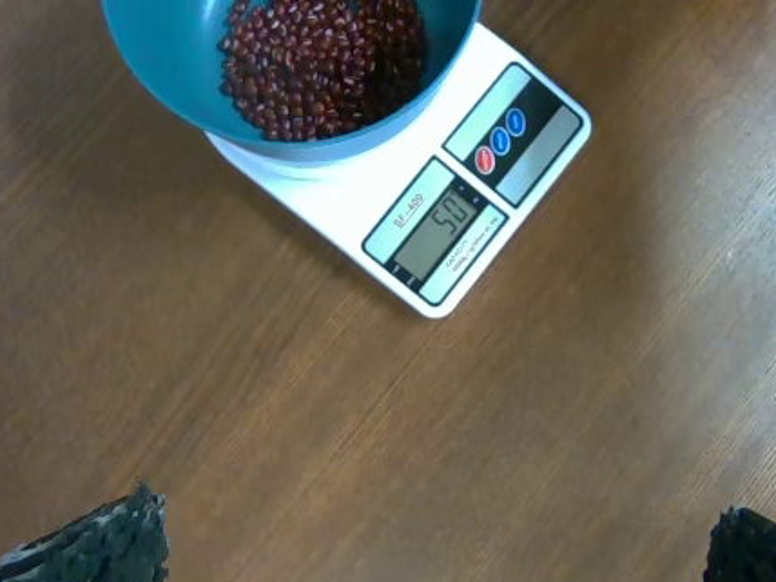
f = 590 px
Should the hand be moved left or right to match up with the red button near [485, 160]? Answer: Right
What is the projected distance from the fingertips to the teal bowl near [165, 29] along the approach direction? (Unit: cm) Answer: Roughly 24.6 cm
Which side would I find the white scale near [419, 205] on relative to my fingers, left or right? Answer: Left
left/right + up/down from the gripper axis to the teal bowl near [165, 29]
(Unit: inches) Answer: 5.3 in left, then 3.0 in up
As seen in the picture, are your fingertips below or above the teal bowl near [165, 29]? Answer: Below
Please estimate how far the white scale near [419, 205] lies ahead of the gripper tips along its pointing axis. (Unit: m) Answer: Roughly 0.256 m
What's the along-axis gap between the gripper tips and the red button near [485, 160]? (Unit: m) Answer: Roughly 0.272 m
